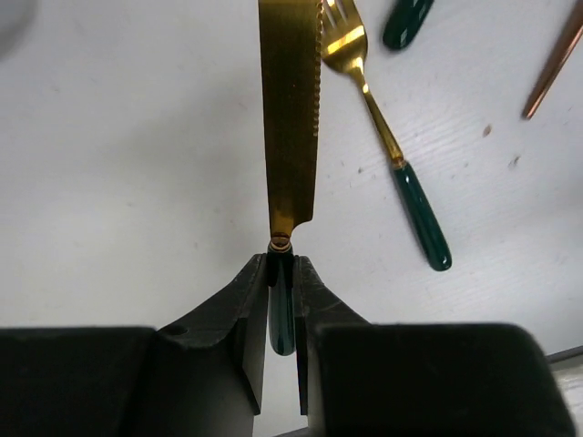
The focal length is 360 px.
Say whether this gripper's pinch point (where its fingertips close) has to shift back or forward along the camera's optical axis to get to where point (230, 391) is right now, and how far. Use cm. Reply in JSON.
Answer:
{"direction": "back", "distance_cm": 8.5}

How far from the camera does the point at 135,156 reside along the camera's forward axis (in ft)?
0.65

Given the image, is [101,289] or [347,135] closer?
[347,135]

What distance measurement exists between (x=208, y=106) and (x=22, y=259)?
0.16m

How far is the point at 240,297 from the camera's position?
3.82 inches

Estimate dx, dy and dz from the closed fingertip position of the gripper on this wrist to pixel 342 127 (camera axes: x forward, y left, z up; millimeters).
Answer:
(40, -31, 67)

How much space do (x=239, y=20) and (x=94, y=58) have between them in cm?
7.3

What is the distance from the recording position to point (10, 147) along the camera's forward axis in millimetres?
193

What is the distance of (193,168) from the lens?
201 millimetres

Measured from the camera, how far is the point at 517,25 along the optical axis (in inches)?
6.51

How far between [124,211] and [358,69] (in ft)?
0.51

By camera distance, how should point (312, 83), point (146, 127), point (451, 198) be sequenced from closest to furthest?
point (312, 83), point (146, 127), point (451, 198)

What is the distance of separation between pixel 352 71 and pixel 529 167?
11.8cm

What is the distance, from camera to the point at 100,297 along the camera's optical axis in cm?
24.8

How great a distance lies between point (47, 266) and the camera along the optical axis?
0.767 ft

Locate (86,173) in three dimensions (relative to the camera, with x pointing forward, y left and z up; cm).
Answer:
(20.2, 11.8, 2.9)

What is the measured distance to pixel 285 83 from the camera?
10.4 centimetres

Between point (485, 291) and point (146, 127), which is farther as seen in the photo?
point (485, 291)

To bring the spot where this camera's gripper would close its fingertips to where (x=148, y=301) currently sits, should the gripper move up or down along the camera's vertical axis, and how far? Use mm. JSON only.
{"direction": "down", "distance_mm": 39}

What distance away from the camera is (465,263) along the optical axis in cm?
23.7

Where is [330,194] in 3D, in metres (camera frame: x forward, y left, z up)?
(0.210, -0.021, 0.017)

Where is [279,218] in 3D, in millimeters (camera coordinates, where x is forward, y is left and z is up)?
(135, 6, 2)

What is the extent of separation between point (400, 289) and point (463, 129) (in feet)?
0.37

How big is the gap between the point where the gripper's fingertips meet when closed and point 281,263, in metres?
0.009

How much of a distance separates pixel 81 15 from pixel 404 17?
14.7 cm

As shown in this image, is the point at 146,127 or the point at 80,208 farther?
the point at 80,208

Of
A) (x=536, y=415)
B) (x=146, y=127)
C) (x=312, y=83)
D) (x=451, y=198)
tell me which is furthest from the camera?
(x=451, y=198)
